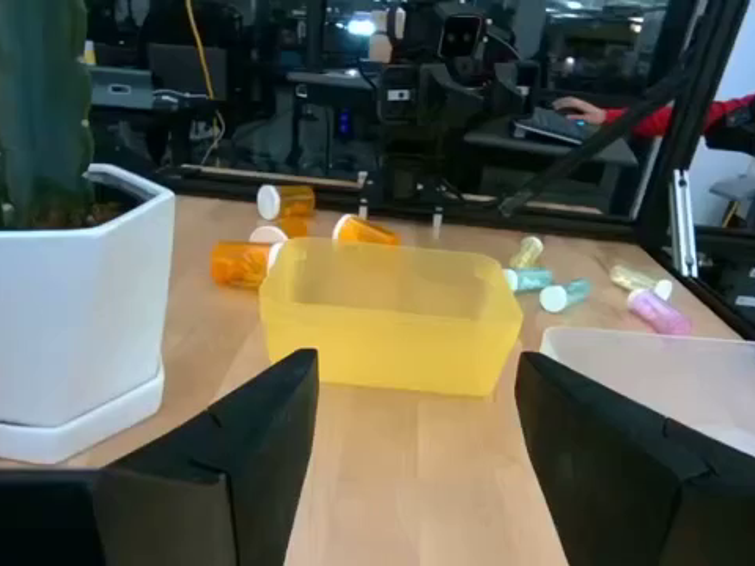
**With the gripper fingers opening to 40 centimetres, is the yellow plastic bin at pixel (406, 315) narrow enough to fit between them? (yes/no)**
yes

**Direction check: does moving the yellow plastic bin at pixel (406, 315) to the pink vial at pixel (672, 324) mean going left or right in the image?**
right

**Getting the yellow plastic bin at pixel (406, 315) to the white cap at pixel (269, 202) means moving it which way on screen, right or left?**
left

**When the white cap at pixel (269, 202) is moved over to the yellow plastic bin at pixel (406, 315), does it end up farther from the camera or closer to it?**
closer

